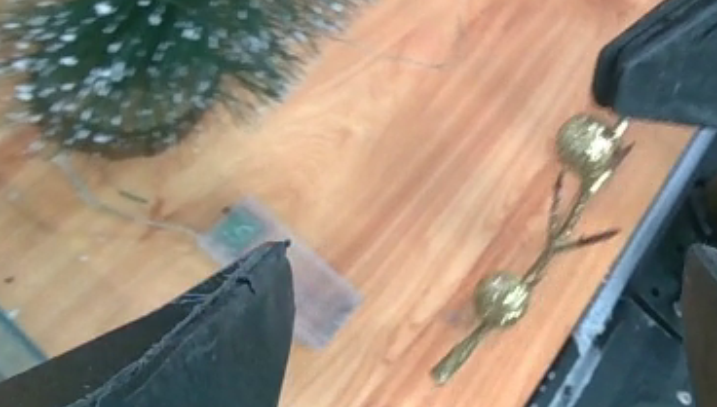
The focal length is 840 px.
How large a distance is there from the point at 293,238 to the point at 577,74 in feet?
0.79

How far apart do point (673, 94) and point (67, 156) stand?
0.32 metres

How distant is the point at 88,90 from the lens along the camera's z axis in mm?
317

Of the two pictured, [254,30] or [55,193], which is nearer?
[254,30]

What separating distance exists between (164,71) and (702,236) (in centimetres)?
37.3

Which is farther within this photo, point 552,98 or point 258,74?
point 552,98

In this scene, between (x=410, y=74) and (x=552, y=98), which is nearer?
(x=410, y=74)

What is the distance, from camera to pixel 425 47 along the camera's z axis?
0.51m

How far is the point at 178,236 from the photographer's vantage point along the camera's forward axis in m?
0.42

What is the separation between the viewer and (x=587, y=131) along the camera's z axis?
6.58 inches

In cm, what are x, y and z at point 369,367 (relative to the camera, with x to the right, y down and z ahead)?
(0.7, 8.1, 42.7)

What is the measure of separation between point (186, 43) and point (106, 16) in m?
0.03

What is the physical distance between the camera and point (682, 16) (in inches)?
6.27

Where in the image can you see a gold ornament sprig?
[501,298]

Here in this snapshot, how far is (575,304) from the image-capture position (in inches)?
19.10

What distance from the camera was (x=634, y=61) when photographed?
0.16 meters

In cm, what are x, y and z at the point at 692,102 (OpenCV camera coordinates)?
(6.8, -2.1, 16.4)

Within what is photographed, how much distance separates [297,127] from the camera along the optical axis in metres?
0.46
